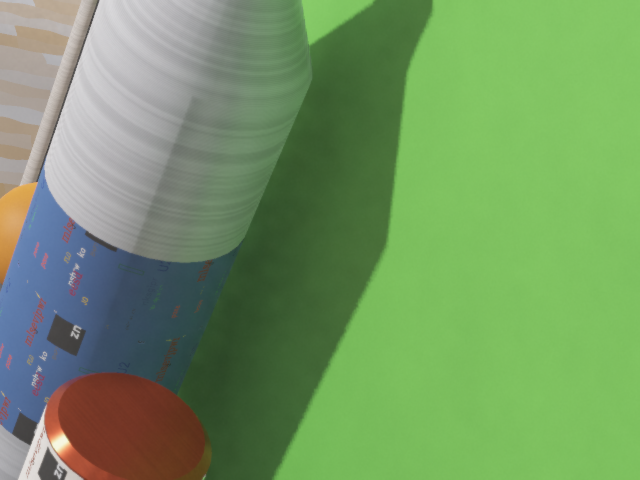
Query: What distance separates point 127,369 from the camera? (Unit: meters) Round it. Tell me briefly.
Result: Somewhere near 0.76 meters.
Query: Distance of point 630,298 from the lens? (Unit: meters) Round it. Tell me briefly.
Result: Estimated at 0.60 meters.
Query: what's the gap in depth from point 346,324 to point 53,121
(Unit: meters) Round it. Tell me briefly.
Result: Something like 1.26 meters.
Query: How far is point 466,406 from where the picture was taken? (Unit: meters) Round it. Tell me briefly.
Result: Maybe 0.68 meters.
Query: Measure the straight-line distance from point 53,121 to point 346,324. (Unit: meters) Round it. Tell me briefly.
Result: Looks like 1.31 meters.
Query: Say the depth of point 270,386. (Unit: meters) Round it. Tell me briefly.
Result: About 0.79 meters from the camera.
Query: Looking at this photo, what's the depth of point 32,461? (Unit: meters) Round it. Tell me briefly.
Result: Looks like 0.69 meters.
